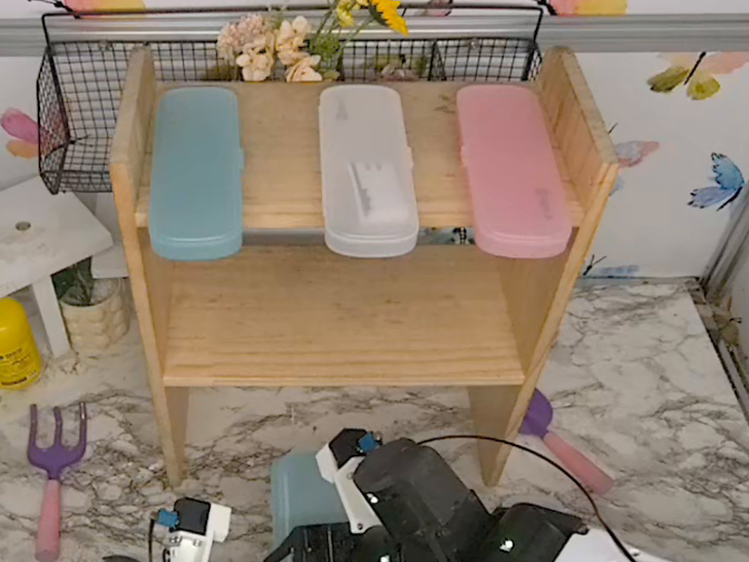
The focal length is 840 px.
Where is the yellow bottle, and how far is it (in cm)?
(9, 349), 103.7 cm
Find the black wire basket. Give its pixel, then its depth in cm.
(78, 81), 97.8 cm
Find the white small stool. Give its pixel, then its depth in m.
(21, 234), 0.970 m
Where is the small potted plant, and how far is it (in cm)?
(94, 308), 108.8 cm
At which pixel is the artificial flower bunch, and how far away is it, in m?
(276, 46), 0.825 m
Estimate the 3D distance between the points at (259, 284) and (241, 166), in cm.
24.1
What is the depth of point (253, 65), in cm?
83.9
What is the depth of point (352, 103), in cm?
76.7
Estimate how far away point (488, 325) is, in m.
0.906
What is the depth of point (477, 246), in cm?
66.4
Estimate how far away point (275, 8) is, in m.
0.905
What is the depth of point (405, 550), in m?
0.666
